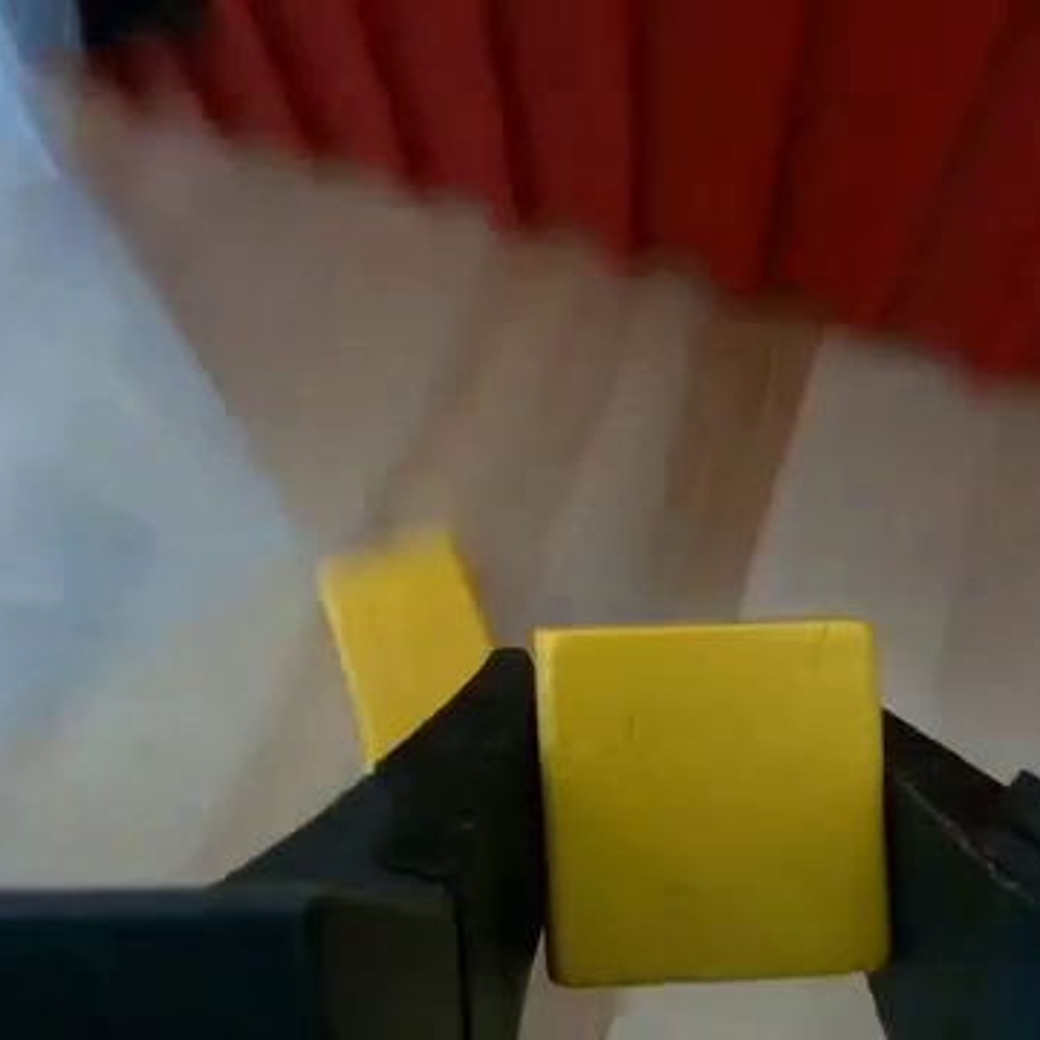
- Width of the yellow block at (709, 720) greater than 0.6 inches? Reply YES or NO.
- YES
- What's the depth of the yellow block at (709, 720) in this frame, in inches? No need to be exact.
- 3 inches
